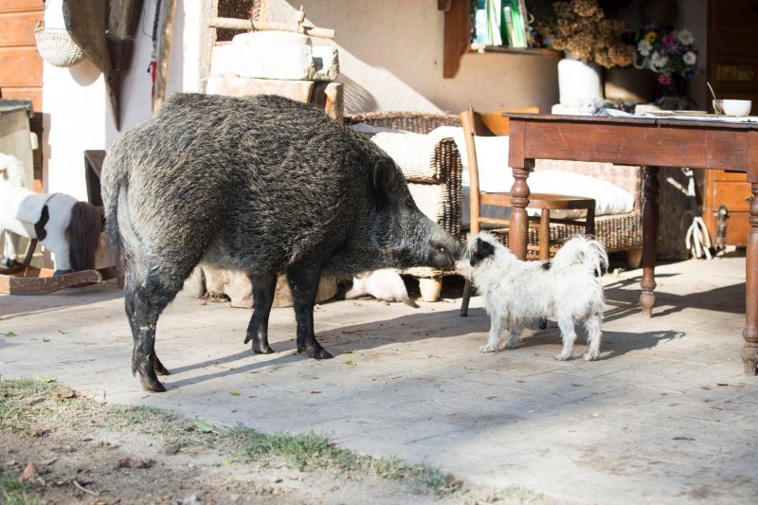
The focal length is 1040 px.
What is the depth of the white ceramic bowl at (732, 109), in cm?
474.6
